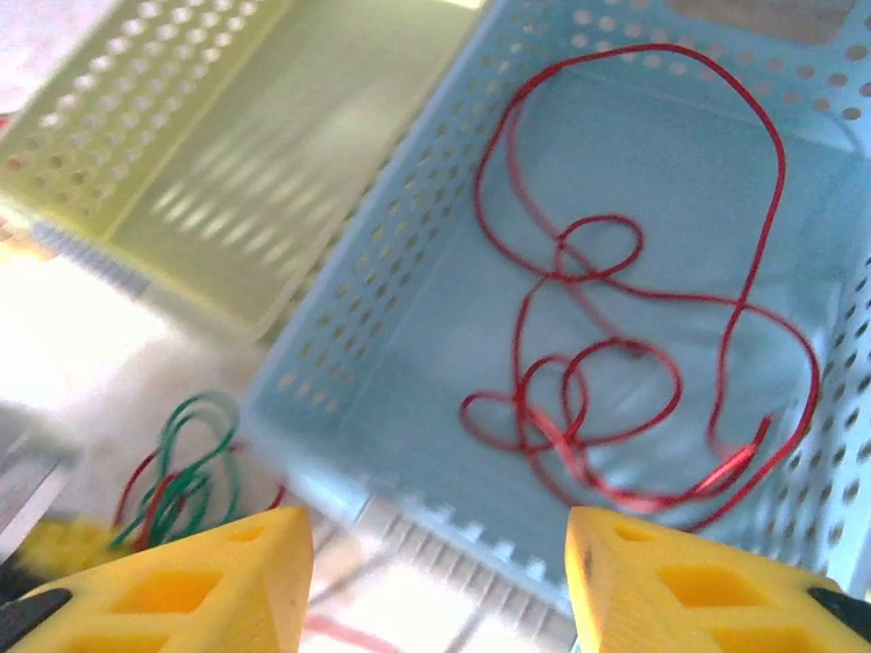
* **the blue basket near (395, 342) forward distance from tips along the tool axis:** 19 centimetres
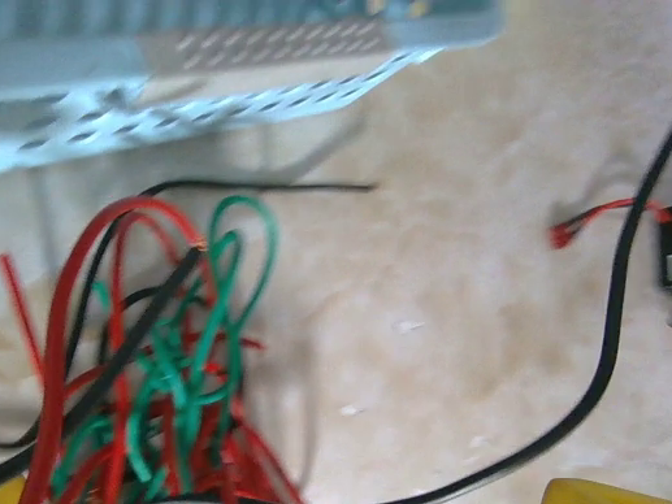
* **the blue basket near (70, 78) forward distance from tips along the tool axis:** 4 centimetres
